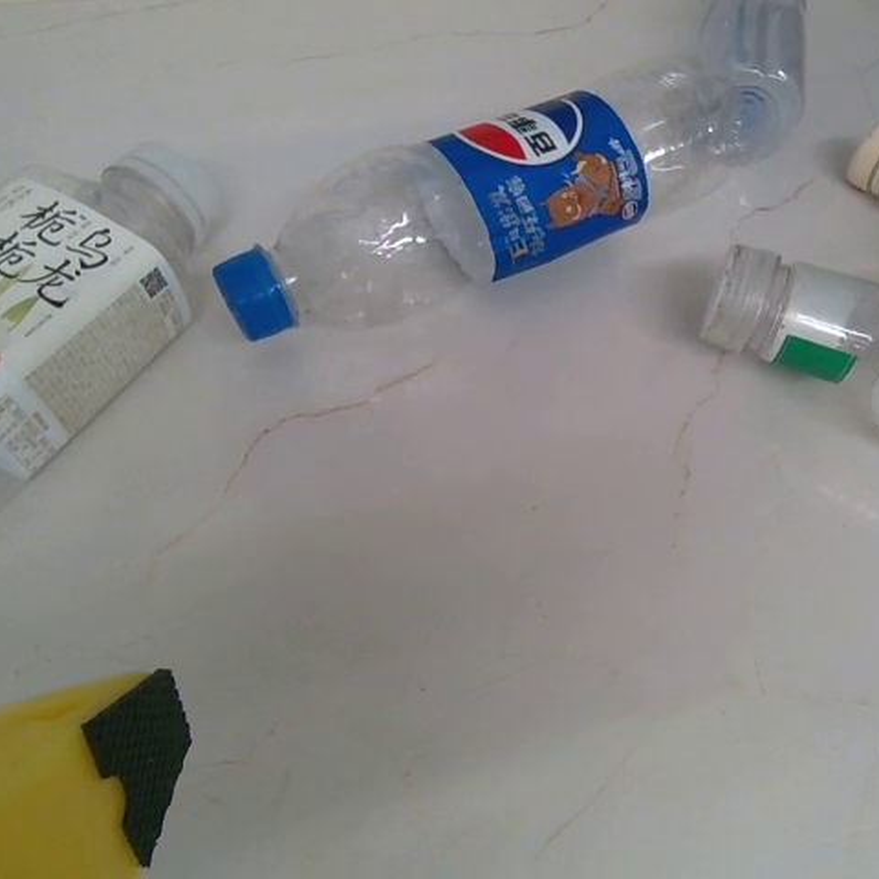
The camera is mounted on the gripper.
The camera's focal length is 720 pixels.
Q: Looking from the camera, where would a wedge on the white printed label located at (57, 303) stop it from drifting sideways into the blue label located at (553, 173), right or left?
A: right
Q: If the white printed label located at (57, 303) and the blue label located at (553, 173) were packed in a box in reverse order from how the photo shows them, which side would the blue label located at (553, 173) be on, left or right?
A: left
